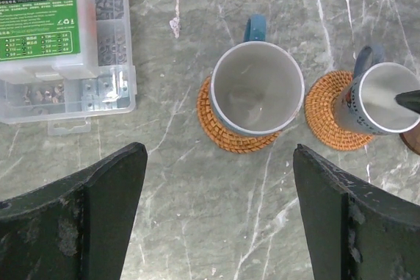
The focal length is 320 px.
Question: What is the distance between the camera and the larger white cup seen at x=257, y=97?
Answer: 38.1 centimeters from the camera.

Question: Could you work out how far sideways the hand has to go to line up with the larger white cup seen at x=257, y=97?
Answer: Roughly 3.6 centimeters to the right for the larger white cup seen at x=257, y=97.

